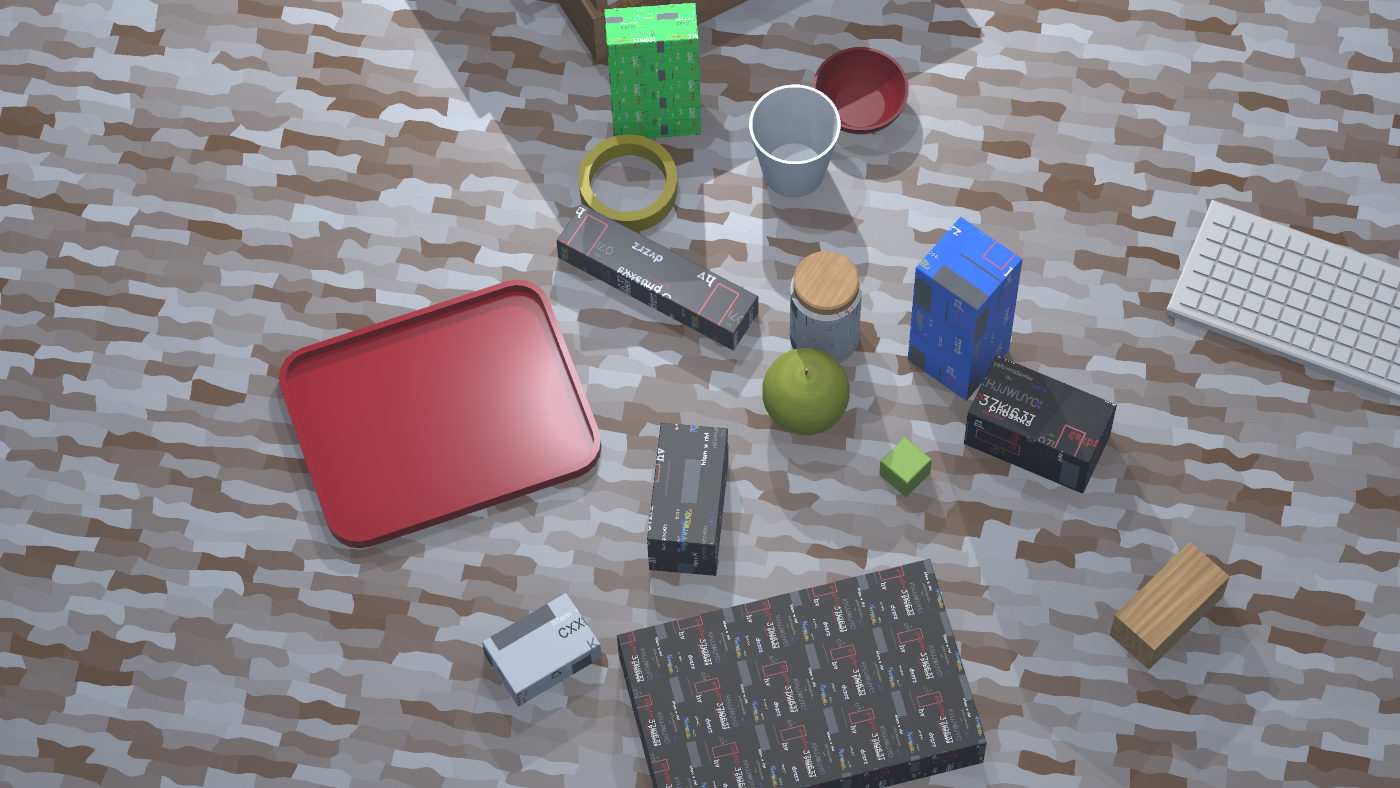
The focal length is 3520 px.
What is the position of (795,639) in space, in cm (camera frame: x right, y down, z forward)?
(8.7, 22.3, 319.4)

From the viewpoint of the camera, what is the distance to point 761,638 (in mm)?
3195

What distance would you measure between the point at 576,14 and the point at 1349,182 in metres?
0.78

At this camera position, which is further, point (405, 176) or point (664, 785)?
point (405, 176)

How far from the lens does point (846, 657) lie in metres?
3.19

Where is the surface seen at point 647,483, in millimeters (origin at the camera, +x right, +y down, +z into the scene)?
(-50, 85, 3322)

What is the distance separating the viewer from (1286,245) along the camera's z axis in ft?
11.17

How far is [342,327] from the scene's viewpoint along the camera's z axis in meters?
3.40

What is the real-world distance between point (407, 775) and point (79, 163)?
72.7 cm

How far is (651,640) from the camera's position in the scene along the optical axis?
3.19 metres

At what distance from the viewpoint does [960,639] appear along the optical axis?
3250 mm

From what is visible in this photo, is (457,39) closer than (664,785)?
No

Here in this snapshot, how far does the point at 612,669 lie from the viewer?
3.24 metres

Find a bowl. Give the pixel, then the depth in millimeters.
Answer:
(863, 88), 3498 millimeters

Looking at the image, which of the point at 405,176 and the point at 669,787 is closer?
the point at 669,787

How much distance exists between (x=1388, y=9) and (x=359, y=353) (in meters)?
1.09

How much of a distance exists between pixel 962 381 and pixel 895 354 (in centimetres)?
8.4

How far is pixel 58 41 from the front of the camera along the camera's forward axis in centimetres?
354.0
